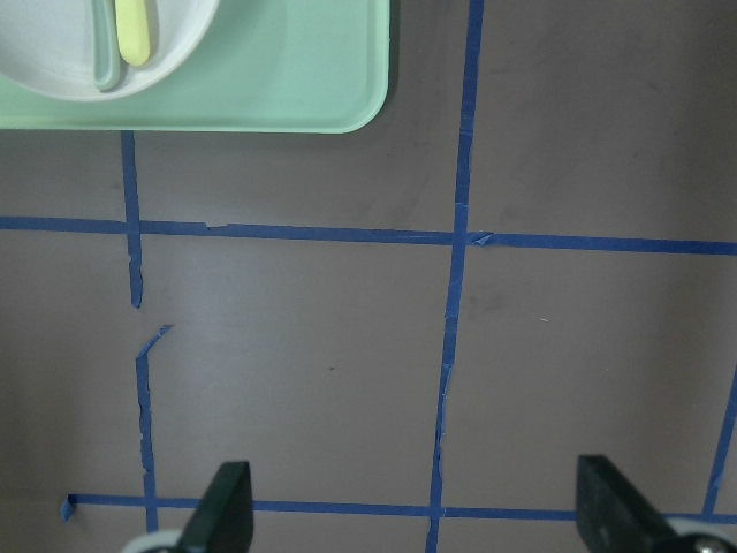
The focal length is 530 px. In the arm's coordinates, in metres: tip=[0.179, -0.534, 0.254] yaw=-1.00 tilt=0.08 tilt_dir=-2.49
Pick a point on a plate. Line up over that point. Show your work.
Plate: at (44, 33)
Spot straight below the gripper: (386, 292)
Offset right in the picture ≈ -0.233 m
Offset up in the picture ≈ 0.190 m
Picture right, in the arm's axes = (cos(yaw), sin(yaw)) = (cos(-1.00), sin(-1.00)) = (0.540, -0.841)
Picture up, in the arm's axes = (-sin(yaw), cos(yaw)) = (0.841, 0.540)
Move = offset right · picture right + offset up · picture up = -0.233 · (0.540, -0.841) + 0.190 · (0.841, 0.540) = (0.034, 0.299) m
Goal = tip + move = (0.179, -0.534) + (0.034, 0.299) = (0.213, -0.235) m
Length of the move = √(0.034² + 0.299²) = 0.301 m
Lined up already (within 0.02 m)? 0.301 ≥ 0.02, so no
